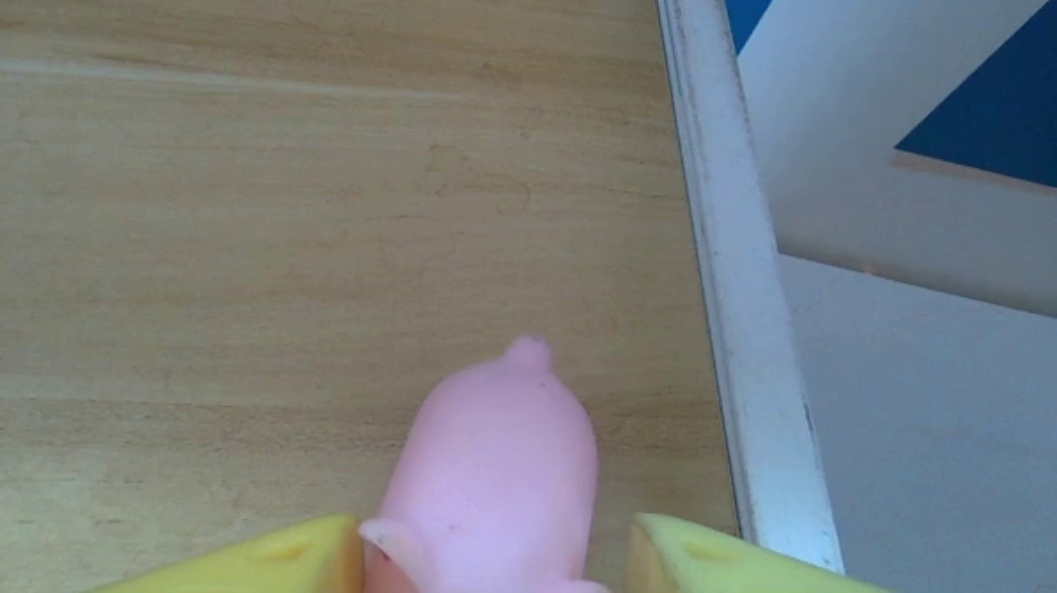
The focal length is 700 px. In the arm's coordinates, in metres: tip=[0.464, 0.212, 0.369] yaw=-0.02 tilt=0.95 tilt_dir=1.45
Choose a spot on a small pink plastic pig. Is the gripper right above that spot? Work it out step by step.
Small pink plastic pig: at (487, 514)
Where the gripper would land: (497, 547)
Gap right in the image: about -0.002 m
Gap up in the image: about 0.003 m
Image right, in the arm's axes = (cos(yaw), sin(yaw)) = (cos(-0.02), sin(-0.02)) = (1.000, -0.020)
Image up, in the arm's axes = (-sin(yaw), cos(yaw)) = (0.020, 1.000)
Move = gap right * image right + gap up * image up = -0.002 * (1.000, -0.020) + 0.003 * (0.020, 1.000) = (-0.002, 0.003) m
New position = tip + move = (0.464, 0.212) + (-0.002, 0.003) = (0.462, 0.215) m
Length of the move = sqrt((-0.002)^2 + 0.003^2) = 0.004 m
Lined up (within 0.02 m)? 0.004 < 0.02, so yes
